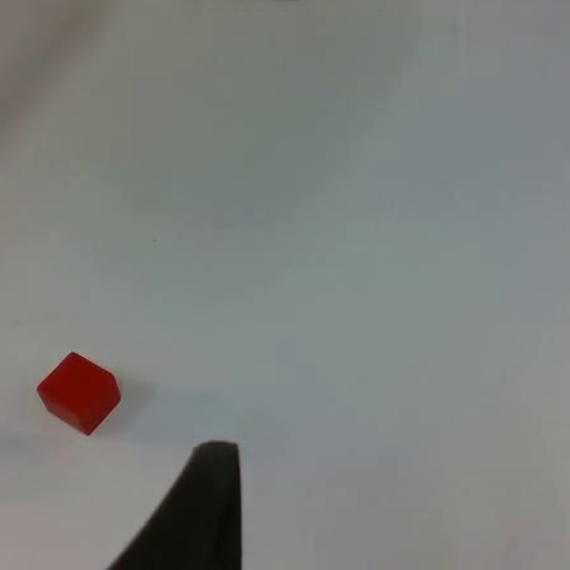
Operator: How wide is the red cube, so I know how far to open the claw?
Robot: 3.9 cm
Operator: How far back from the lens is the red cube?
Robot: 41.4 cm
